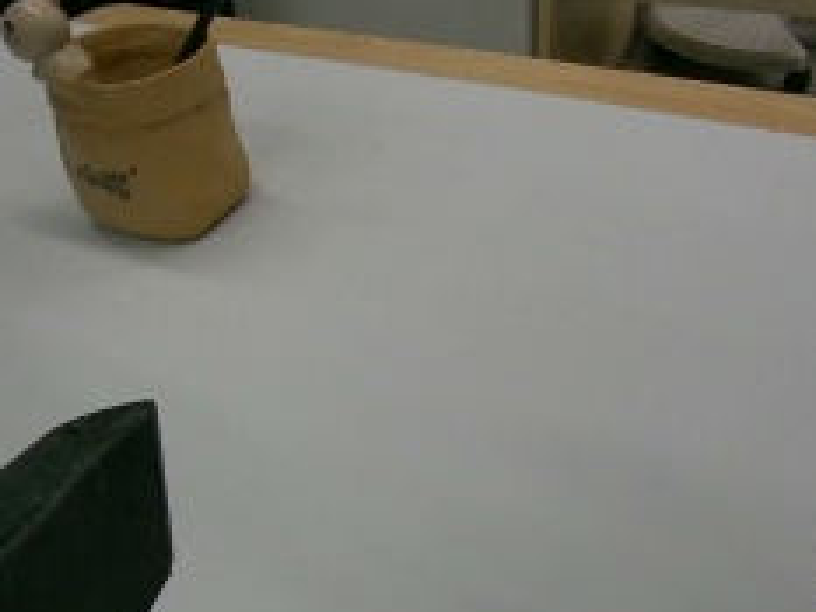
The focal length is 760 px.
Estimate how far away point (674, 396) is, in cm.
26.4
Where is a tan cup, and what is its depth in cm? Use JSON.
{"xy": [141, 113], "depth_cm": 31.2}
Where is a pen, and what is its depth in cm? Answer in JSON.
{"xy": [194, 33], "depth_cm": 33.2}
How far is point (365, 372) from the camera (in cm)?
28.4
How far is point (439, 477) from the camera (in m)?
0.245
